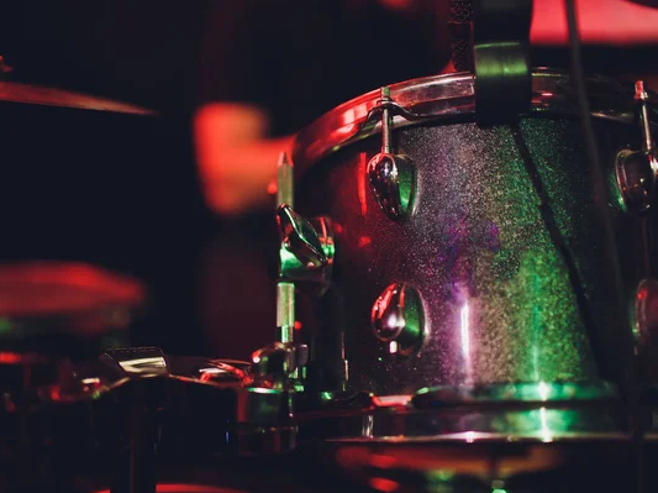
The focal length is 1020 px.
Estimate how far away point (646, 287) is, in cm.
66.9
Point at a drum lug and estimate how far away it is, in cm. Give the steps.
Pixel: (391, 171)
Edge pixels: (383, 88), (398, 219)
Span in pixels = √((398 − 383)² + (219 − 88)²) = 132 px
Real span ≈ 8.9 cm
Depth = focal length × real span / span in pixels = 1020 × 8.9 / 132 = 68.8 cm
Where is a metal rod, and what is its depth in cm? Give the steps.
Pixel: (287, 286)
Edge pixels: (284, 152), (287, 342)
Span in pixels = √((287 − 284)² + (342 − 152)²) = 190 px
Real span ≈ 14.9 cm
Depth = focal length × real span / span in pixels = 1020 × 14.9 / 190 = 80.0 cm
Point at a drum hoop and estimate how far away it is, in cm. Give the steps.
Pixel: (452, 106)
Edge pixels: (296, 136), (652, 94)
Span in pixels = √((652 − 296)² + (136 − 94)²) = 358 px
Real span ≈ 24.2 cm
Depth = focal length × real span / span in pixels = 1020 × 24.2 / 358 = 68.9 cm
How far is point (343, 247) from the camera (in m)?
0.743
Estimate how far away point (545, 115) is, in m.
0.683
